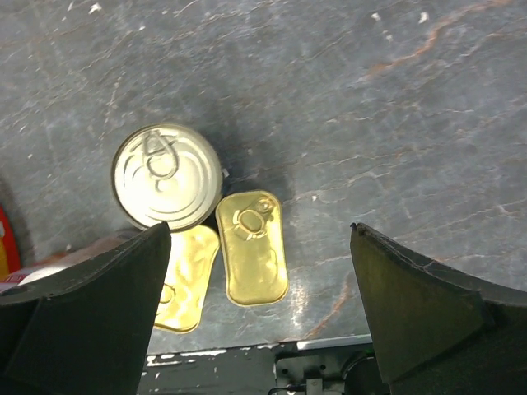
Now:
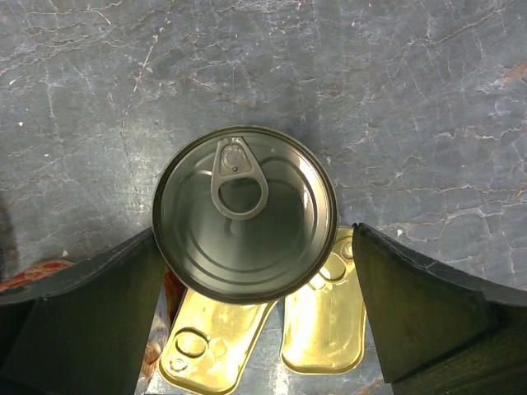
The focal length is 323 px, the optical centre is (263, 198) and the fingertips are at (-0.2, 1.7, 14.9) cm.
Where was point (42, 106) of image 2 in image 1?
[43, 142]
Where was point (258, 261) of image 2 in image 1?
[180, 204]
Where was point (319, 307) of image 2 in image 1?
[249, 253]
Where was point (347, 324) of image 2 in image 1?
[272, 264]
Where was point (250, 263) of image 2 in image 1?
[175, 207]
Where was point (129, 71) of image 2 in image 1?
[101, 109]
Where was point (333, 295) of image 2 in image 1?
[258, 243]
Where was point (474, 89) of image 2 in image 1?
[345, 86]
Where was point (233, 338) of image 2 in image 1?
[191, 285]
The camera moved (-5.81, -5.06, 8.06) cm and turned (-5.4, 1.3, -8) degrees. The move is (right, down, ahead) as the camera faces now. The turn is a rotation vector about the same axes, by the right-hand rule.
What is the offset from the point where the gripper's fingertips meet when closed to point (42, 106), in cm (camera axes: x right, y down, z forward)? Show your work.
Same point in image 1: (43, 142)
Lens distortion: small
Corrected for the turn = (43, 142) rotated by (5.4, -1.3, 8) degrees = (39, 77)
Parallax in y = 77 - 106 = -29 px
Pixels from centre = 77 - 198 = -121 px
Depth = (focal length * move down - pixels from centre * move ahead) / parallax = (323 * (-5.06) - (-121) * 8.06) / (-29) = (-1634.38 - (-975.26)) / (-29) = -659.12 / (-29) = 22.7 cm
Right of the camera: about -15.8 cm
Down from the camera: about -6.5 cm
Offset = (right, down, depth) - fingertips = (-15.8, -6.5, 22.7) - (-0.2, 1.7, 14.9) = (-15.6, -8.2, 7.8) cm
Is that point where the fingertips would close? no
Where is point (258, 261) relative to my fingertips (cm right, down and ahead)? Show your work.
Same point in image 1: (180, 204)
Lens distortion: small
Corrected for the turn = (180, 204) rotated by (5.4, -1.3, 8) degrees = (174, 161)
Parallax in y = 161 - 261 = -100 px
Pixels from centre = 161 - 198 = -37 px
Depth = (focal length * move down - pixels from centre * move ahead) / parallax = (323 * (-5.06) - (-37) * 8.06) / (-100) = (-1634.38 - (-298.22)) / (-100) = -1336.16 / (-100) = 13.4 cm
Right of the camera = (x - centre x) * depth / focal length = (258 - 263) * 13.4 / 323 = -0.2 cm
Down from the camera = (y - centre y) * depth / focal length = (261 - 198) * 13.4 / 323 = 2.6 cm
Offset = (right, down, depth) - fingertips = (-0.2, 2.6, 13.4) - (-0.2, 1.7, 14.9) = (0.0, 0.9, -1.5) cm
Is that point where the fingertips would close? yes
